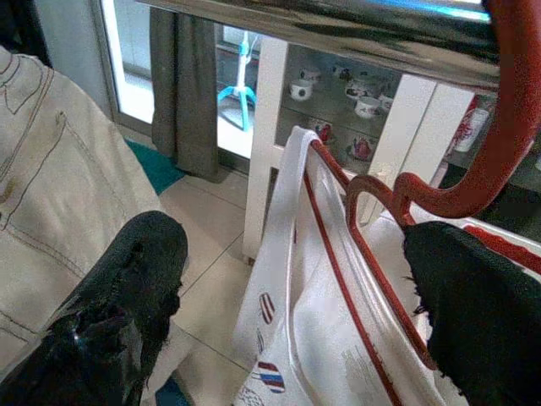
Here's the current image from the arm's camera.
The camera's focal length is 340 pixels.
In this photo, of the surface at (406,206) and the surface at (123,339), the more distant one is the surface at (406,206).
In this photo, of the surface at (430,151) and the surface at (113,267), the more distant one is the surface at (430,151).
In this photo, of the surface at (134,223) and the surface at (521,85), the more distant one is the surface at (134,223).
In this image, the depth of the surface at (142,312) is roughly 70 millimeters.
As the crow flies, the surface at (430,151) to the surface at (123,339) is 721 millimeters.
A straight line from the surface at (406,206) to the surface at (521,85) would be 52 millimeters long.
